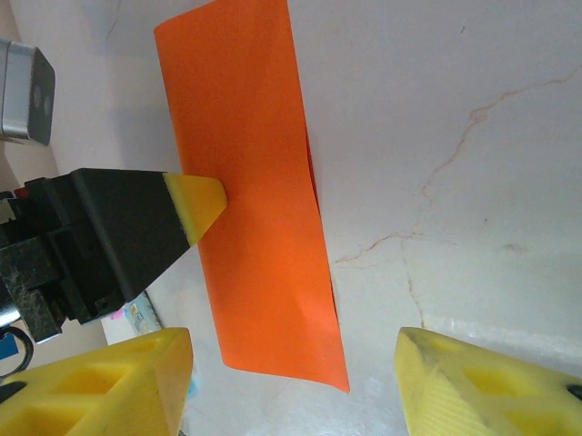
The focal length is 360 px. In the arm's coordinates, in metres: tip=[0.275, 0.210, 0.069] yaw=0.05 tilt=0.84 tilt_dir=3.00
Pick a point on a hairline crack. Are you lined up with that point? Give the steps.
Hairline crack: at (455, 154)
Going straight down, the gripper lands at: (411, 276)
Error right in the picture ≈ 0.009 m
Error up in the picture ≈ 0.046 m
Picture right, in the arm's axes = (cos(yaw), sin(yaw)) = (cos(0.05), sin(0.05)) = (0.999, 0.050)
Picture up, in the arm's axes = (-sin(yaw), cos(yaw)) = (-0.050, 0.999)
Move = error right * picture right + error up * picture up = 0.009 * (0.999, 0.050) + 0.046 * (-0.050, 0.999) = (0.007, 0.046) m
Goal = tip + move = (0.275, 0.210) + (0.007, 0.046) = (0.282, 0.256) m
Distance to move = sqrt(0.007^2 + 0.046^2) = 0.047 m
Lined up (within 0.02 m)? 0.047 >= 0.02, so no
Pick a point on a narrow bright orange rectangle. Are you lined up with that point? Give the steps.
Narrow bright orange rectangle: at (255, 227)
Going straight down, the gripper lands at: (411, 276)
Error right in the picture ≈ -0.090 m
Error up in the picture ≈ -0.004 m
Picture right, in the arm's axes = (cos(yaw), sin(yaw)) = (cos(0.05), sin(0.05)) = (0.999, 0.050)
Picture up, in the arm's axes = (-sin(yaw), cos(yaw)) = (-0.050, 0.999)
Move = error right * picture right + error up * picture up = -0.090 * (0.999, 0.050) + (-0.004) * (-0.050, 0.999) = (-0.090, -0.008) m
Goal = tip + move = (0.275, 0.210) + (-0.090, -0.008) = (0.185, 0.202) m
Distance to move = sqrt((-0.090)^2 + (-0.008)^2) = 0.090 m
Lined up (within 0.02 m)? 0.090 >= 0.02, so no
